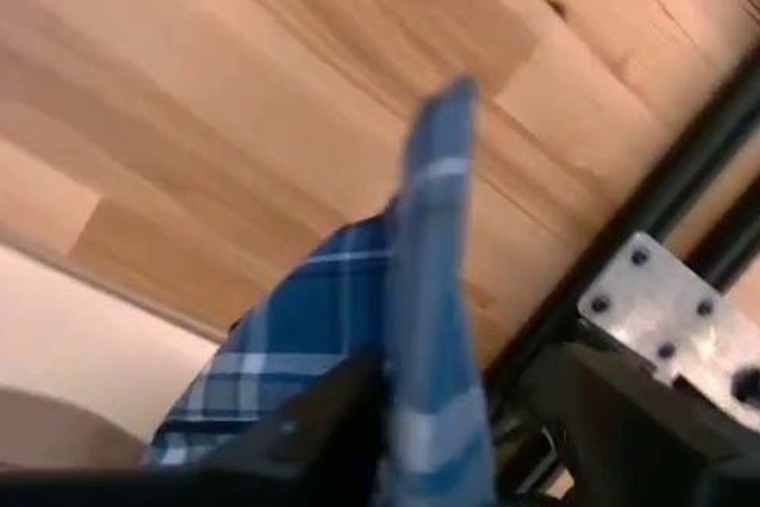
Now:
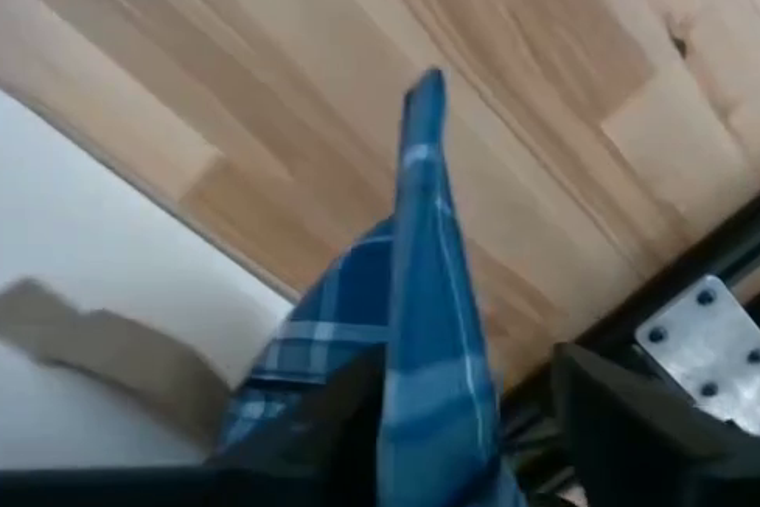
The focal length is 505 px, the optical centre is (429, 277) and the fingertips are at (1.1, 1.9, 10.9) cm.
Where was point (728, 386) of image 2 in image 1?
[684, 344]
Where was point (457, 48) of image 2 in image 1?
[334, 50]
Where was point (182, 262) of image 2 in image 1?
[76, 316]
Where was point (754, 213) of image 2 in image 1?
[672, 163]
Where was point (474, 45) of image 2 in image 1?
[351, 44]
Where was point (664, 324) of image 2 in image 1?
[604, 292]
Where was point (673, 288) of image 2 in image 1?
[605, 253]
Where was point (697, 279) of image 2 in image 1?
[626, 239]
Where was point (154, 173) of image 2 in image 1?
[35, 230]
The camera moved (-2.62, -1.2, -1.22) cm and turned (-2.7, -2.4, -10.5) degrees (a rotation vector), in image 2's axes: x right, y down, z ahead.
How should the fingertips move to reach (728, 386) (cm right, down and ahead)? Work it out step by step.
In image 1: (684, 344)
Lens distortion: small
Without the rotation = (684, 344) rotated by (2.7, 2.4, 10.5) degrees = (694, 369)
Shift in x = 694 - 728 = -34 px
Pixels from centre = 694 - 429 = 265 px
Depth = (focal length * move right - pixels from centre * move ahead) / shift = (505 * (-2.62) - 265 * (-1.22)) / (-34) = (-1323.1 - (-323.3)) / (-34) = -999.8 / (-34) = 29.4 cm
Right of the camera ≈ 17.6 cm
Down from the camera ≈ 6.4 cm
Offset = (right, down, depth) - fingertips = (17.6, 6.4, 29.4) - (1.1, 1.9, 10.9) = (16.5, 4.5, 18.5) cm
Between the fingers? no
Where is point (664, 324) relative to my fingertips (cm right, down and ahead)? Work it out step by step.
In image 1: (604, 292)
Lens distortion: small
Without the rotation = (604, 292) rotated by (2.7, 2.4, 10.5) degrees = (624, 302)
Shift in x = 624 - 664 = -40 px
Pixels from centre = 624 - 429 = 195 px
Depth = (focal length * move right - pixels from centre * move ahead) / shift = (505 * (-2.62) - 195 * (-1.22)) / (-40) = (-1323.1 - (-237.9)) / (-40) = -1085.2 / (-40) = 27.1 cm
Right of the camera = (x - centre x) * depth / focal length = (664 - 429) * 27.1 / 505 = 12.6 cm
Down from the camera = (y - centre y) * depth / focal length = (324 - 277) * 27.1 / 505 = 2.5 cm
Offset = (right, down, depth) - fingertips = (12.6, 2.5, 27.1) - (1.1, 1.9, 10.9) = (11.5, 0.6, 16.2) cm
Between the fingers? no
